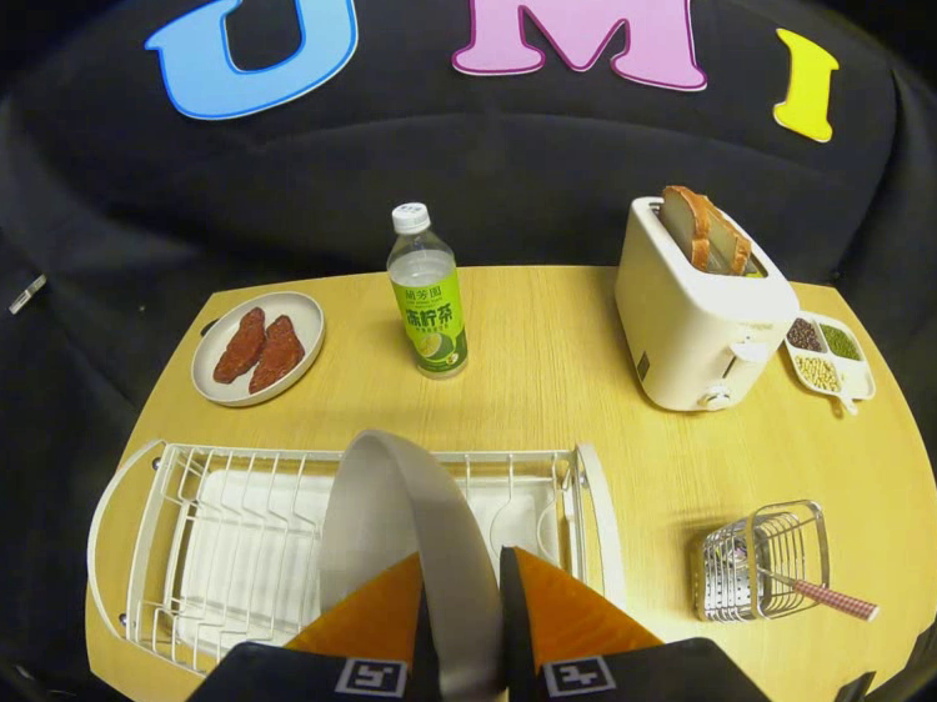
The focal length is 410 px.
Operator: After spinning the image a half circle, would the white toaster lie right or left of centre?
A: left B: right
Robot: A
Operator: If a tracker's offset is estimated x minus true x (rightward positive), and it put the estimate on the white toaster when the truth was the green-labelled bottle seen at (425, 291), is the offset positive or negative?
A: negative B: positive
Robot: B
